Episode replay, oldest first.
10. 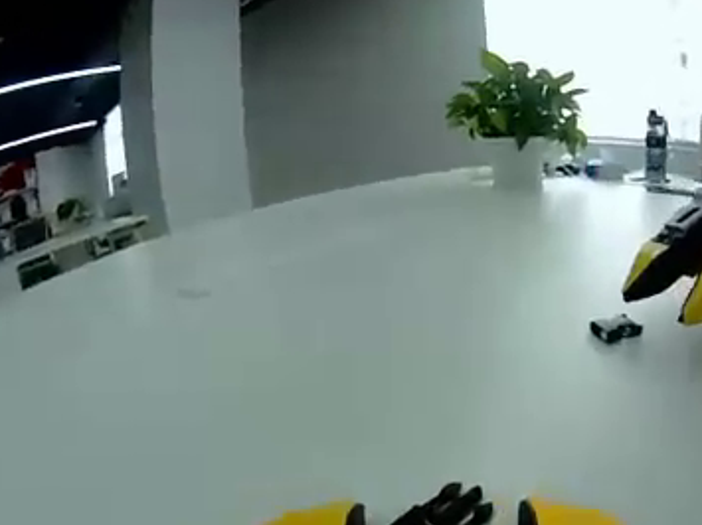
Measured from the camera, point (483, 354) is 210 millimetres away.
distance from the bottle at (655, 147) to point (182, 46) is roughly 2812 millimetres
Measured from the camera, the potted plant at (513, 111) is 940 millimetres away.
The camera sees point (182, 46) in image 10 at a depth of 2473 millimetres.
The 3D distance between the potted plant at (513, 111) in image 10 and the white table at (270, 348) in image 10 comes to 923 millimetres.
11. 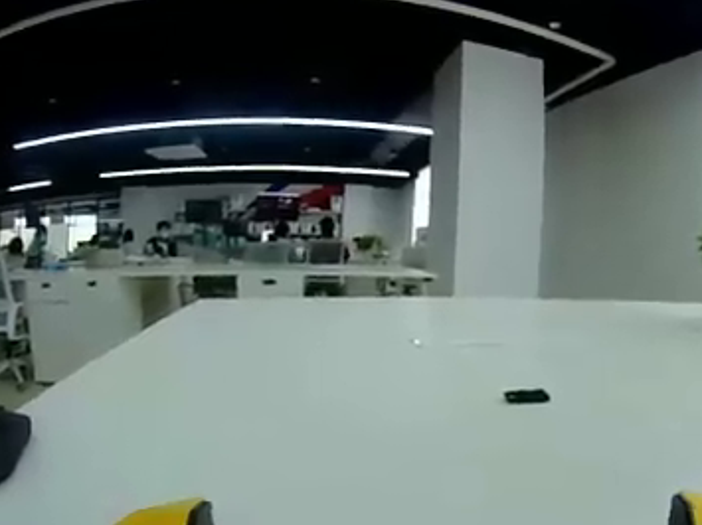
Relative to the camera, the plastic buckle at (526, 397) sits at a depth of 346 millimetres.
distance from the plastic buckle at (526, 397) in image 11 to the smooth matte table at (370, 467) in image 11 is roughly 190 millimetres
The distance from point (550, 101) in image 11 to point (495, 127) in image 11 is 1357 millimetres.
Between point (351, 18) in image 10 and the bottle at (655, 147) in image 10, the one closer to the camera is the bottle at (655, 147) in image 10.
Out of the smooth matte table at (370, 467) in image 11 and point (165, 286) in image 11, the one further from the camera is point (165, 286) in image 11.
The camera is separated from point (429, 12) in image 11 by 2781 millimetres.
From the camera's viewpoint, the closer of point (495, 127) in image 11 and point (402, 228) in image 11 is point (495, 127) in image 11.
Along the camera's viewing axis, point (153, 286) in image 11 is 2839 millimetres out.
